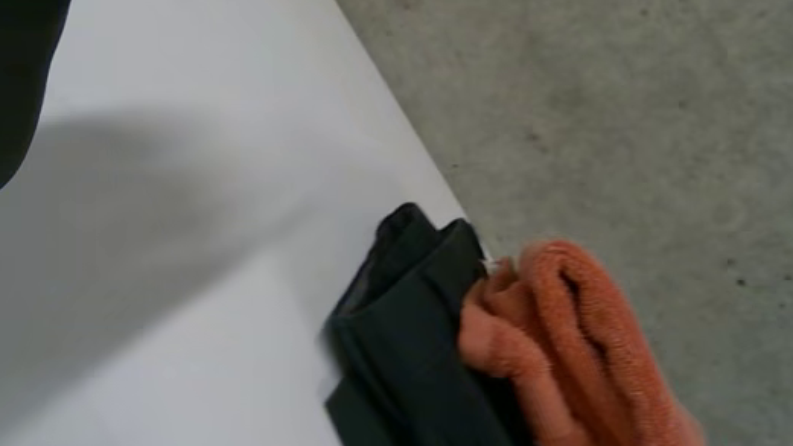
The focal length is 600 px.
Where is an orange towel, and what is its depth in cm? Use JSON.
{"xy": [595, 387], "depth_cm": 25.9}
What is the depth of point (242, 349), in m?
0.245
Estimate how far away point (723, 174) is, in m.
0.591
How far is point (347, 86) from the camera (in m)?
0.553
